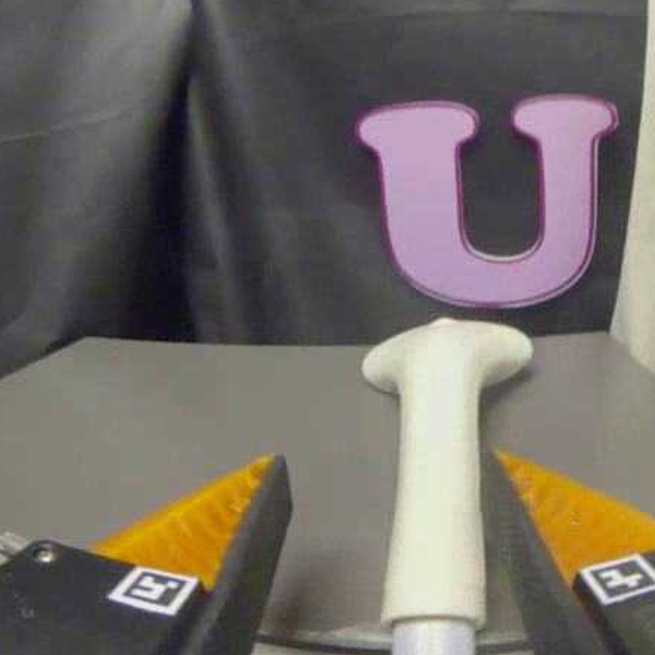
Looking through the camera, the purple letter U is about 56.9 cm away.
